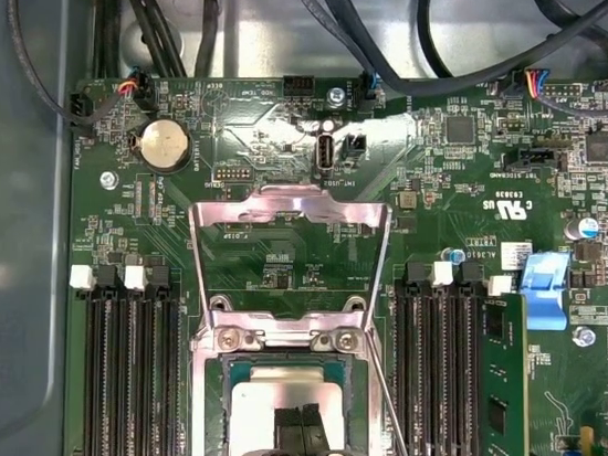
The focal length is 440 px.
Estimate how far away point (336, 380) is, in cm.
17.1
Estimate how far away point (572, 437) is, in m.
0.174
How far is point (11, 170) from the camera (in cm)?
14.6
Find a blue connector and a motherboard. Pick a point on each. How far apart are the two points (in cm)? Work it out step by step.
Blue connector: at (542, 286), depth ≈ 17.5 cm
Motherboard: at (289, 236), depth ≈ 18.0 cm
Offset across the image ≈ 10.4 cm
Depth offset = 18.0 − 17.5 = 0.5 cm
Straight-line distance = √(offset across the image² + depth offset²) = √(10.4² + 0.5²) = 10.4 cm
